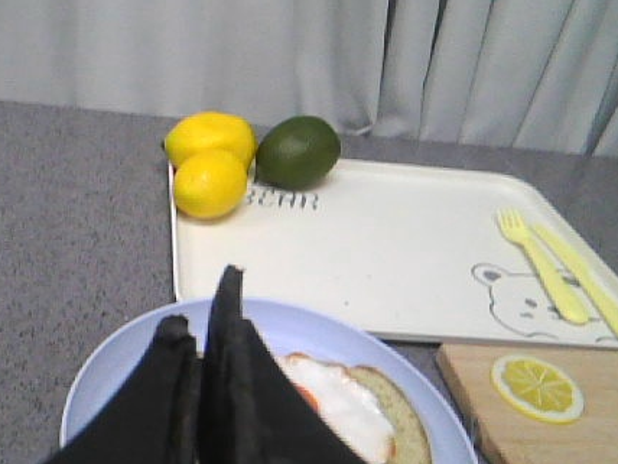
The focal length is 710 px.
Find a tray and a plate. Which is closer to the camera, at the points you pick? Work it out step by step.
Tray: at (393, 247), depth: about 61.5 cm
Plate: at (290, 327), depth: about 47.5 cm
Compare the depths: 47.5 < 61.5
Answer: plate
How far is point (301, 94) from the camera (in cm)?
79.7
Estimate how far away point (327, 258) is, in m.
0.587
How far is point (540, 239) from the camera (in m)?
0.660
